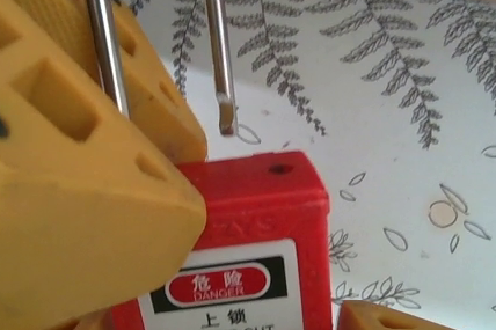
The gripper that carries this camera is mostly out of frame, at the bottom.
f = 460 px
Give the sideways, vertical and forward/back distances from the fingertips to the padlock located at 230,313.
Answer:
right 0.0 cm, then up 1.4 cm, then back 1.0 cm
